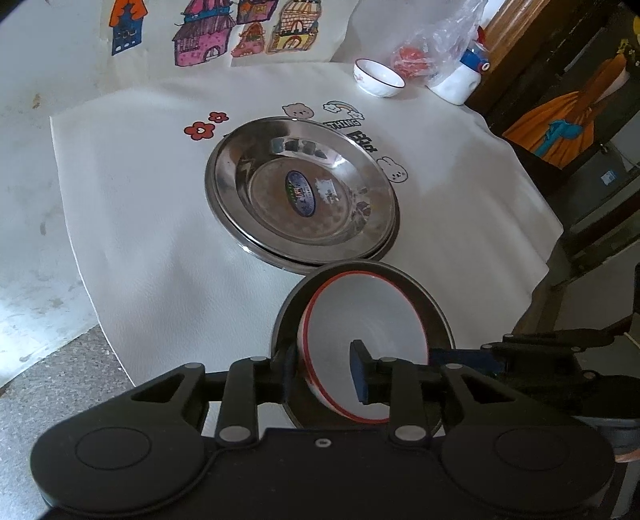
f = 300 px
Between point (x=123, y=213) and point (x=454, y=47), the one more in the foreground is point (x=123, y=213).
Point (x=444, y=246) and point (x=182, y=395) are 29.6 centimetres apart.
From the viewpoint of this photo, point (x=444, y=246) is 30.5 centimetres away.
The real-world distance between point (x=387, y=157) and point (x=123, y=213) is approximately 29.3 centimetres.
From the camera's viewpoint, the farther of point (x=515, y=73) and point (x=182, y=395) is point (x=515, y=73).
